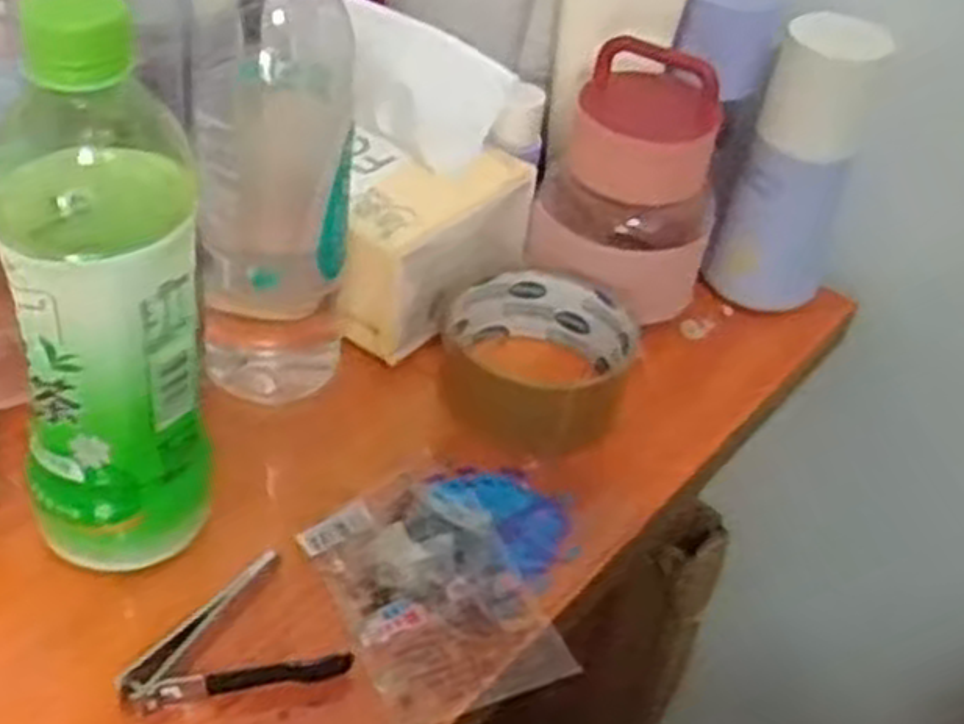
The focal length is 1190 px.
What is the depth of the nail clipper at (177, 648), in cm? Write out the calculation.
Opposite edges: (118, 680), (281, 560)
Actual span ~ 7.0 cm
Apparent span = sqrt((281 - 118)**2 + (680 - 560)**2) = 202 px
Depth = focal length * actual span / apparent span = 1190 * 7.0 / 202 = 41.2 cm
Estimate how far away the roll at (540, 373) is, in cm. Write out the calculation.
Opposite edges: (442, 356), (638, 356)
Actual span ~ 8.6 cm
Apparent span = 638 - 442 = 196 px
Depth = focal length * actual span / apparent span = 1190 * 8.6 / 196 = 52.2 cm
